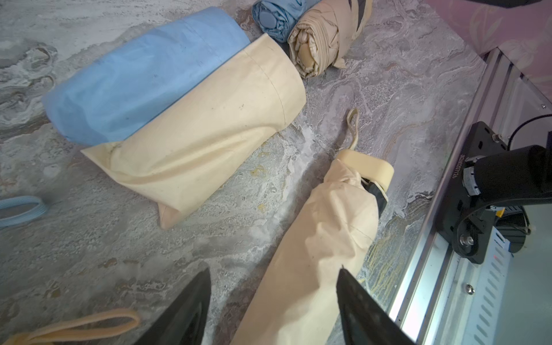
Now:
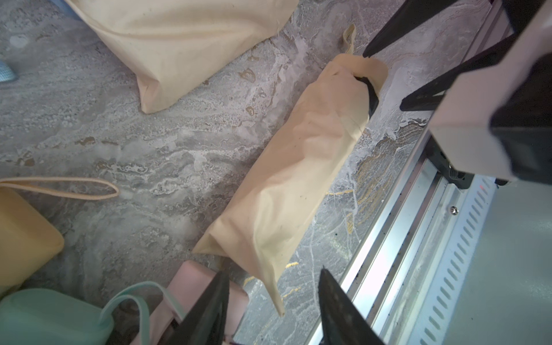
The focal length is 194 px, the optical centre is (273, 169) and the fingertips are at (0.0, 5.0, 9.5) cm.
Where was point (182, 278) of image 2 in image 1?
out of view
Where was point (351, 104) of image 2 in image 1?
[361, 217]
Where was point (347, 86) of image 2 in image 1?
[355, 196]
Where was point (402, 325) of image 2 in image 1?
out of view
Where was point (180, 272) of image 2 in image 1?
out of view
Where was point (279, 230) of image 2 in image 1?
out of view
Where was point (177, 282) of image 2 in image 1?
out of view
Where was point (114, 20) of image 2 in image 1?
[139, 167]
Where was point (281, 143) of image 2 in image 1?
[293, 254]
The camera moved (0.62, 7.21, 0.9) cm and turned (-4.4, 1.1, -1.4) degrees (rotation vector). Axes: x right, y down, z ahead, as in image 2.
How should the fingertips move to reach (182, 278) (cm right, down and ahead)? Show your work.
Match in image 1: out of view, so can't triangulate
Estimated depth: about 12.3 cm
Right of the camera: about -5.8 cm
Down from the camera: about 6.5 cm
Offset = (right, down, depth) - fingertips = (-5.8, 6.5, 12.3) - (0.0, 5.0, 9.5) = (-5.8, 1.5, 2.8) cm
Between the fingers? no
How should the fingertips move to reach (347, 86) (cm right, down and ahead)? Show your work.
Match in image 1: (355, 196)
Lens distortion: small
Without the rotation = (355, 196) rotated by (4.4, -1.1, 1.4) degrees = (350, 183)
Shift in y = 183 - 86 = 97 px
Pixels from centre = 183 - 169 = 14 px
Depth = (focal length * move down - pixels from centre * move ahead) / shift = (194 * 7.21 - 14 * 0.9) / 97 = (1398.74 - 12.6) / 97 = 1386.14 / 97 = 14.3 cm
Right of the camera: about 5.5 cm
Down from the camera: about -5.7 cm
Offset = (right, down, depth) - fingertips = (5.5, -5.7, 14.3) - (0.0, 5.0, 9.5) = (5.5, -10.7, 4.8) cm
Between the fingers? no
